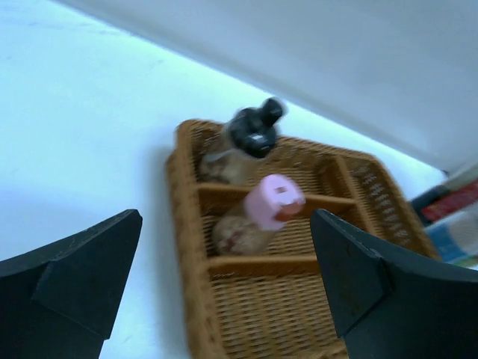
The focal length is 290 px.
Q1. What distance separates the wicker tray at (259, 306) from the camera? Use cm. Roughly is fine.
A1. 32 centimetres

Q2. Looking at the image, how far left or right of the fingertips is the pink-lidded jar at (246, 229)? Use cm. Roughly is fine.
A2. right: 2 centimetres

Q3. How big is the sideways gap from the hand to the wicker tray at (259, 306), and which way? Use cm. Roughly is fine.
A3. right: 3 centimetres

Q4. In gripper-forward terms, how far away is the pink-lidded jar at (246, 229) from the tips? Use cm. Roughly is fine.
A4. 8 centimetres

